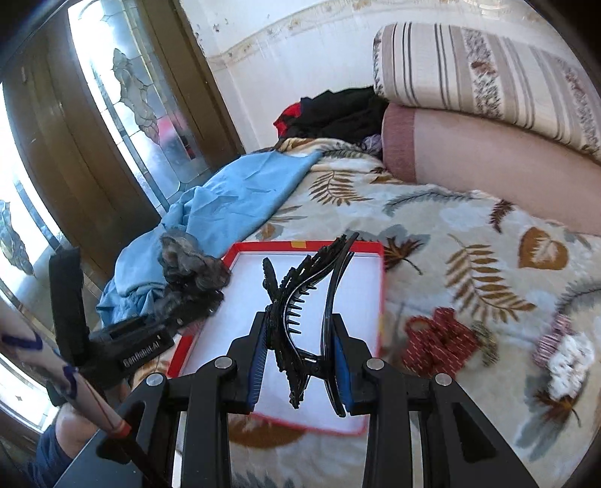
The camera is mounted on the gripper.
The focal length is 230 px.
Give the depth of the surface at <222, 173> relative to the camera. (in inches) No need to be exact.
28 in.

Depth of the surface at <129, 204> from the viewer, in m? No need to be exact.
0.80 m.

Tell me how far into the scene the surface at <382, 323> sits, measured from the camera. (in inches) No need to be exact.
11 in.

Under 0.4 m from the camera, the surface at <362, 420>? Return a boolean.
True

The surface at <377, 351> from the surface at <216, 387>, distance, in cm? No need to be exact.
23 cm.

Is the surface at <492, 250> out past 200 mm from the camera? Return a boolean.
True

